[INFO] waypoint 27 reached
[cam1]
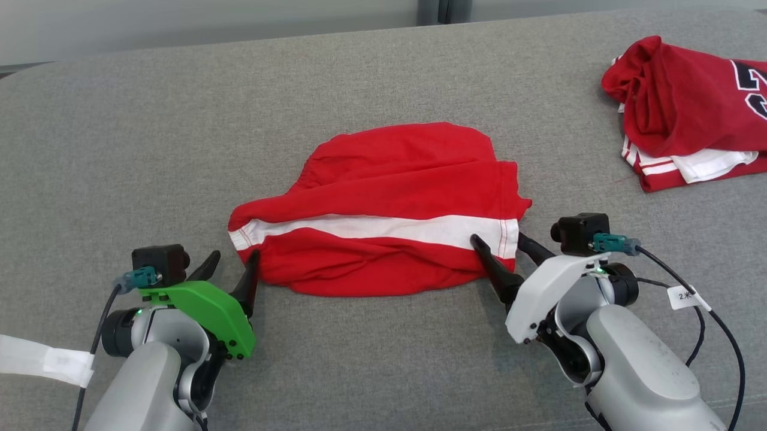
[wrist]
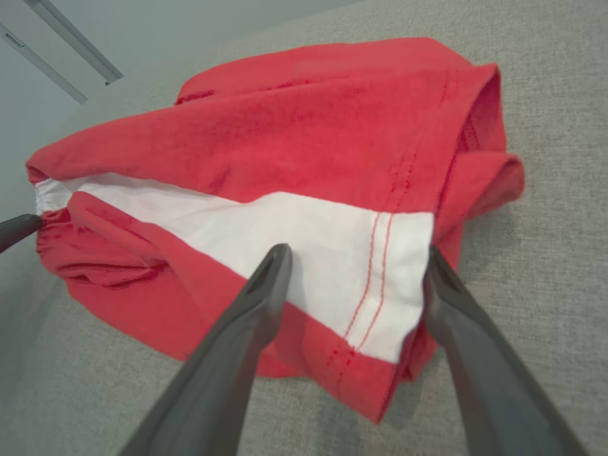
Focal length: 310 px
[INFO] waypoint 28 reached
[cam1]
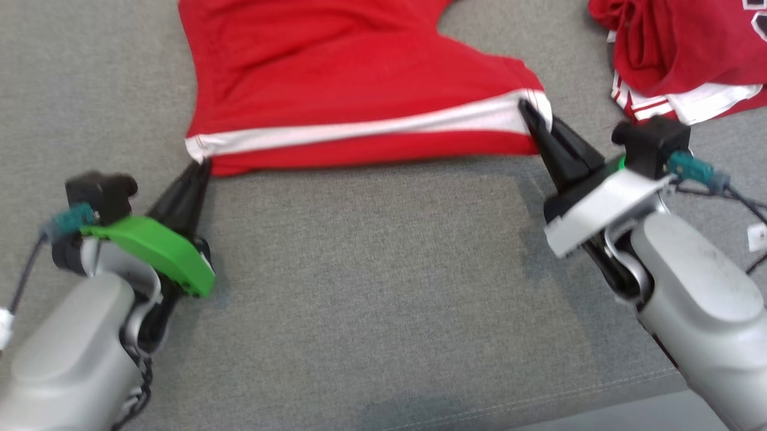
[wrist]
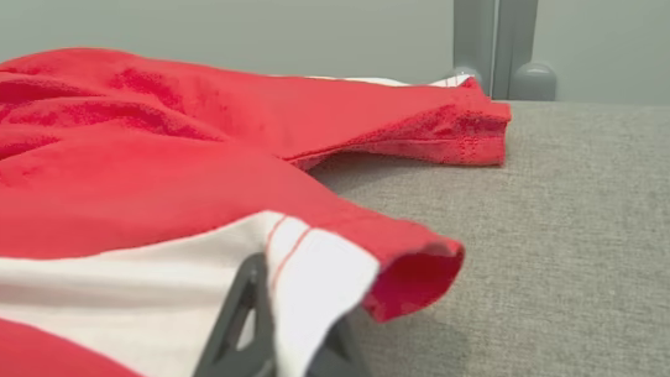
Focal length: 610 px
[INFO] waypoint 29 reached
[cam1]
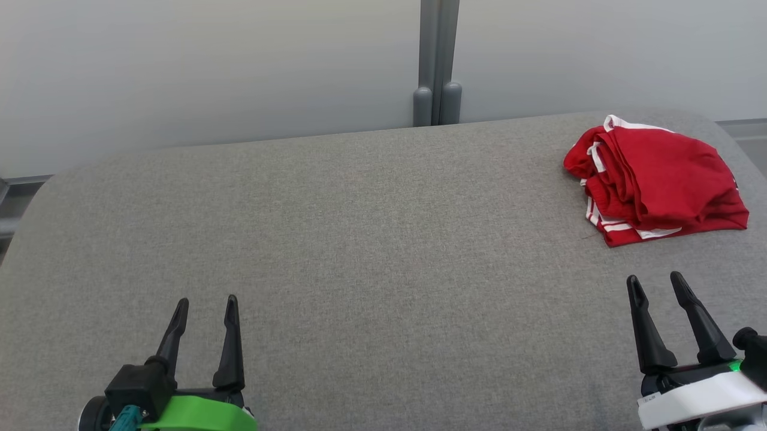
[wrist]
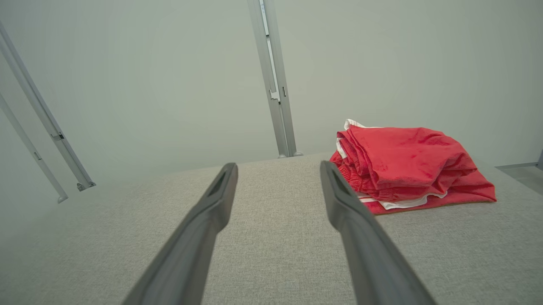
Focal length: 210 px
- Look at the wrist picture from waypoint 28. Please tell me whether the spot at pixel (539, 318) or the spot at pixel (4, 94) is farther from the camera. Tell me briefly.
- The more distant is the spot at pixel (4, 94).
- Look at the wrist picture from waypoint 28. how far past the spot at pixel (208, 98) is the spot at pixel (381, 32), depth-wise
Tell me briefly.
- My estimate is 35.3 cm.
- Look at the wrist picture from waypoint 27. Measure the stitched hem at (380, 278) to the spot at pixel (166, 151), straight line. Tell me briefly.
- I get 14.2 cm.
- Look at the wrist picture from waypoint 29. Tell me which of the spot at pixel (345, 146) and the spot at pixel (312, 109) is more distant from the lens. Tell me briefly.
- The spot at pixel (312, 109) is further away.
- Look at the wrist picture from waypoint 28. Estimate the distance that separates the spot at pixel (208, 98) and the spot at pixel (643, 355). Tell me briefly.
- Best guess: 19.3 cm.
